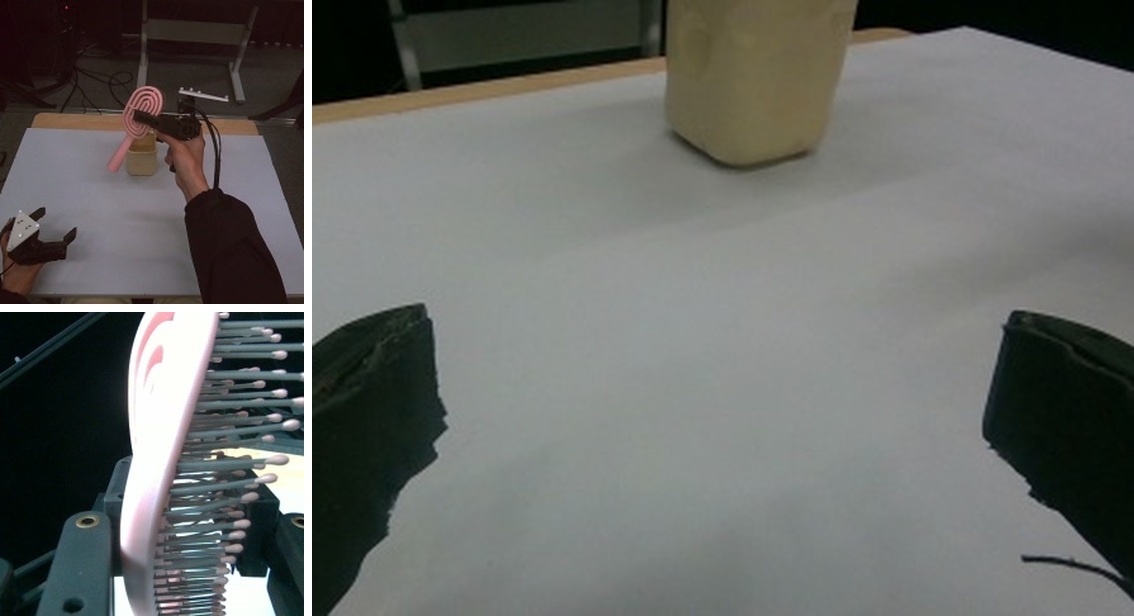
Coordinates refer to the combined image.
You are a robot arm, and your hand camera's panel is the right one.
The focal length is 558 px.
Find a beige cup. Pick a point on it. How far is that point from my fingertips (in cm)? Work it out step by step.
Where the fingertips would meet: at (710, 340), depth ≈ 11.2 cm
Beige cup: at (758, 78), depth ≈ 28.5 cm
Ahead = object depth − fingertip depth = 28.5 − 11.2 = 17.3 cm
Right of the fingertips ≈ 4.1 cm
Down from the fingertips ≈ -12.4 cm
Distance = √(ahead² + right² + down²) = √(17.3² + 4.1² + (-12.4)²) = 21.7 cm
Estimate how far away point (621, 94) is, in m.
0.42
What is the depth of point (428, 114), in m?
0.37
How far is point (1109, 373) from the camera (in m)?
0.07
